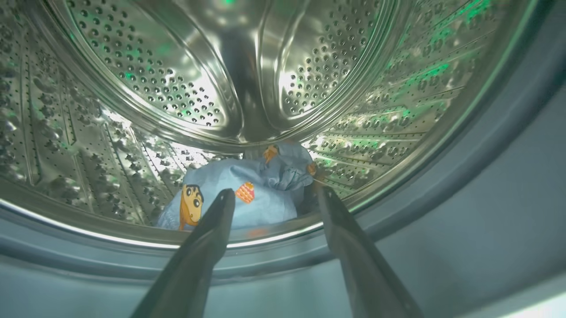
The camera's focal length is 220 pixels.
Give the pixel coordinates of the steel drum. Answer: column 177, row 88
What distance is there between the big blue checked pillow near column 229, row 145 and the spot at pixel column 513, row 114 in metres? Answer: not in the image
